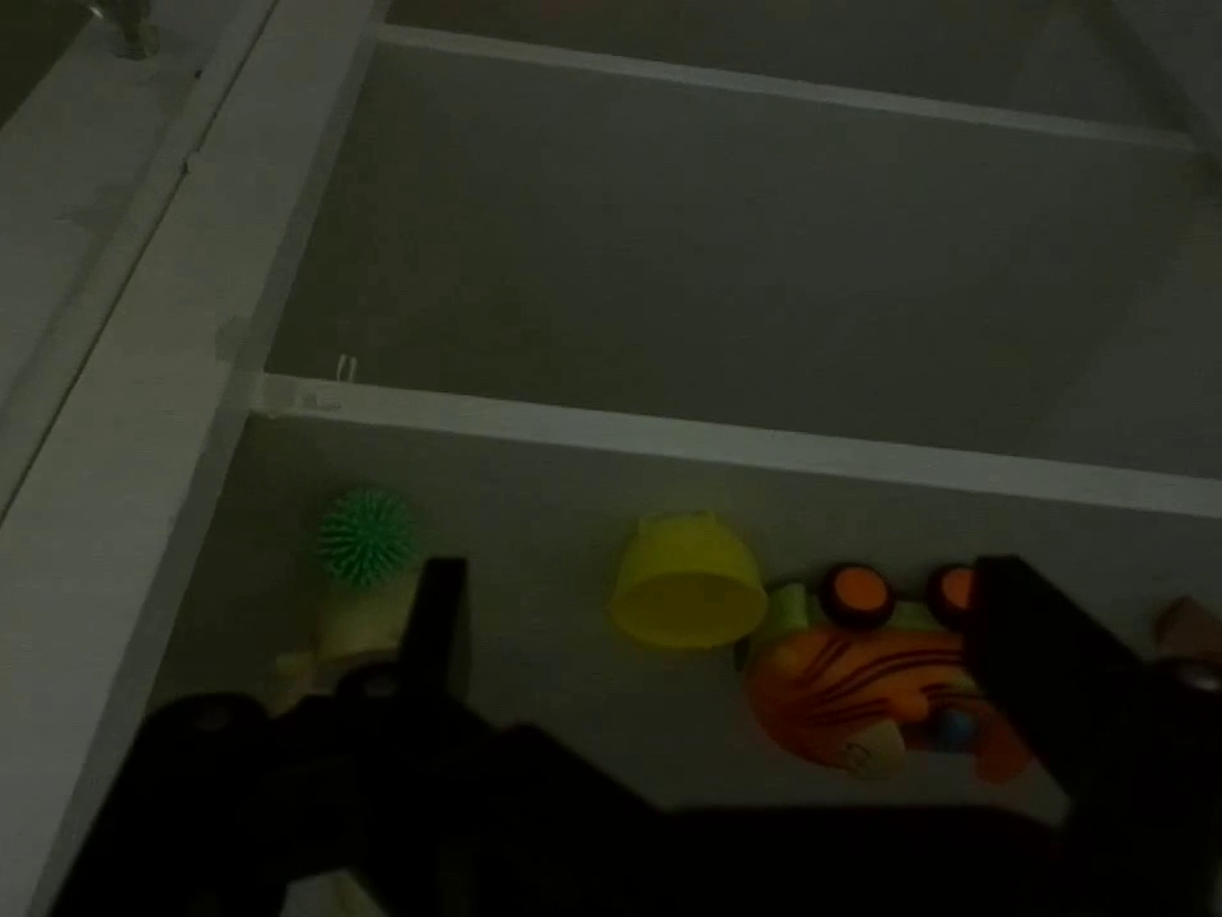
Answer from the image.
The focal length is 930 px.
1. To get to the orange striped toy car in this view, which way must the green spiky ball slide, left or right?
right
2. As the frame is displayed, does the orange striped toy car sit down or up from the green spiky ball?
down
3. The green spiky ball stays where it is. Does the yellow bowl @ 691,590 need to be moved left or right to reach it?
left
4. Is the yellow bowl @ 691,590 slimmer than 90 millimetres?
yep
